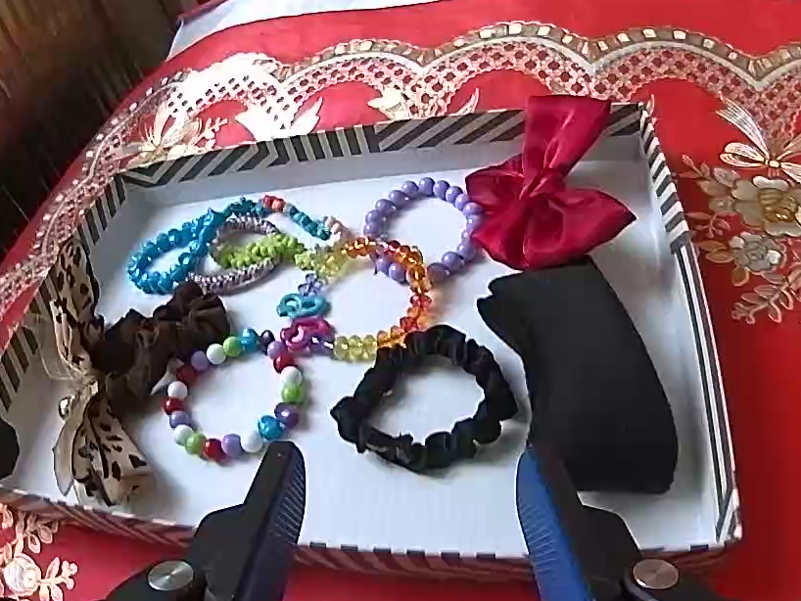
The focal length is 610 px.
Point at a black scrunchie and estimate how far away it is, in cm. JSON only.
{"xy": [452, 444], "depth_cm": 21.7}
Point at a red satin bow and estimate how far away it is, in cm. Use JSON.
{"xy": [534, 224], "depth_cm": 25.4}
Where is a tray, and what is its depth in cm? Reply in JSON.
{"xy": [376, 516], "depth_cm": 21.4}
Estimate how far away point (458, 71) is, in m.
0.361
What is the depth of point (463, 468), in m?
0.218
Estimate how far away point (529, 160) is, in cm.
28.4
